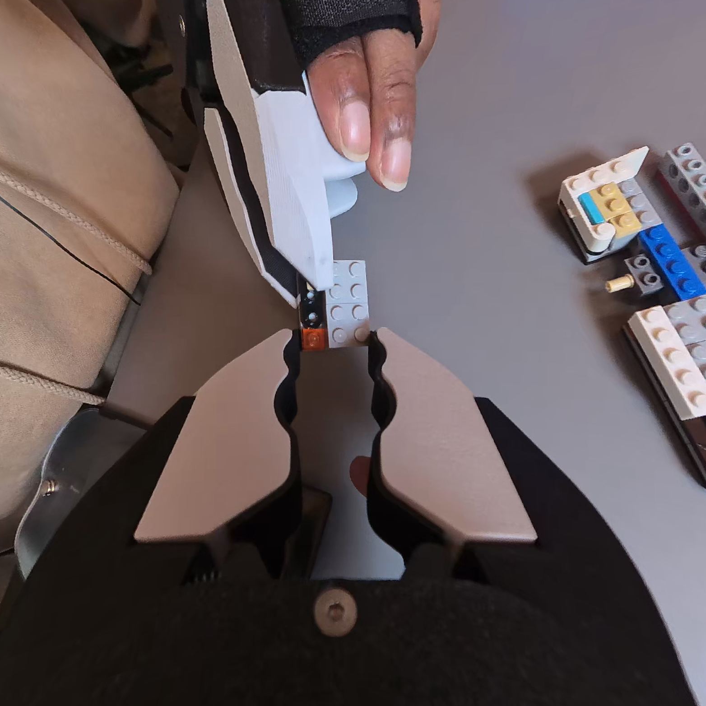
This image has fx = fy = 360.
The estimated depth of the grey table seen at (512,64) from the camera is 8.4 inches.
Of point (309,251) and the tan pin seen at (617,284), the camera is closer to point (309,251).
Looking through the camera, point (30,264) is about 8.0 inches away.
In camera coordinates, point (635,77) has a depth of 7.4 inches.
The distance from point (309,251) to the grey table seen at (512,64) is 7.7 inches.
Point (575,652) appears at a camera distance of 1.8 inches.
The scene depth at point (24,534) is 8.9 inches.
Seen from the camera, of point (645,409) and point (360,498) the further one is point (360,498).
